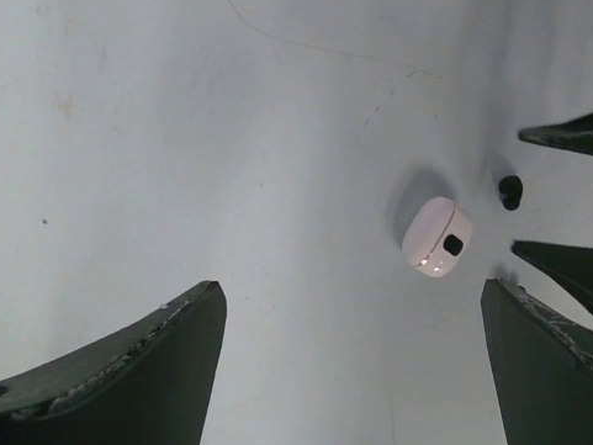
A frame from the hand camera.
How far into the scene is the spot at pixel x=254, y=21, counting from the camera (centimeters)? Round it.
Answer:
31
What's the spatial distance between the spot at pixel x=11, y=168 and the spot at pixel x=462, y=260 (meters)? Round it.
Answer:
0.30
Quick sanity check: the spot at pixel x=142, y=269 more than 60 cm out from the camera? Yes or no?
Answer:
No.
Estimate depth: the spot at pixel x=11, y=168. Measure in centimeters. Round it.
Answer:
28
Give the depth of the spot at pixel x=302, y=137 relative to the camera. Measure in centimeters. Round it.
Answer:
33
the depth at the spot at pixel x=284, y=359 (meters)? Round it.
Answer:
0.36
